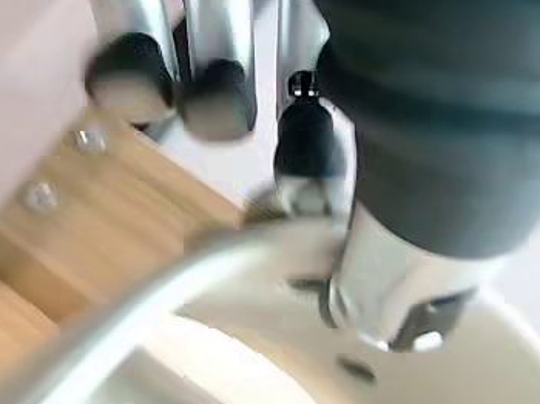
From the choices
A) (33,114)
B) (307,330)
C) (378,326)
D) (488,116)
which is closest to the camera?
(488,116)

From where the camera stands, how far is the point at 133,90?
101 mm

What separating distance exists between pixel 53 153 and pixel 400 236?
122 millimetres

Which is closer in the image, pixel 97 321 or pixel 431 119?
pixel 431 119

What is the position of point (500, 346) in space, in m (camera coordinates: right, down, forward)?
(0.057, 0.035, 0.121)

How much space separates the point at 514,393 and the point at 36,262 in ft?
0.45

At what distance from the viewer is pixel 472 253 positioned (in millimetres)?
74

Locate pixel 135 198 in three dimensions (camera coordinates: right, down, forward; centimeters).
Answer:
(-4.4, -0.1, 14.7)

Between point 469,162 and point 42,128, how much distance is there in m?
0.16

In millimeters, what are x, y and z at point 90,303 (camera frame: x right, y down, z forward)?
(-53, 30, 137)

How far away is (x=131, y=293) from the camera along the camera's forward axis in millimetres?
113

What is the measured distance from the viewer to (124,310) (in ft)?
0.33

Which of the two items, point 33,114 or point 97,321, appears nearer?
point 97,321

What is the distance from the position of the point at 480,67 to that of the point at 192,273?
78 millimetres

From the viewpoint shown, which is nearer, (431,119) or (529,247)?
(431,119)

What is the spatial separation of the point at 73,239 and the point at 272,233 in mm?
74

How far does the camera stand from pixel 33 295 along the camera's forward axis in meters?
0.14

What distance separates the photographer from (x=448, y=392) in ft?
0.42

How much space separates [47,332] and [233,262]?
6.9 centimetres

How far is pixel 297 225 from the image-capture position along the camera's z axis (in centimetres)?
10.1

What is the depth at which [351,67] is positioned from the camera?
0.187ft

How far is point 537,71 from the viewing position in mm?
50

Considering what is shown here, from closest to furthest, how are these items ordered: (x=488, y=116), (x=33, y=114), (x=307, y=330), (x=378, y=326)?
(x=488, y=116)
(x=378, y=326)
(x=307, y=330)
(x=33, y=114)
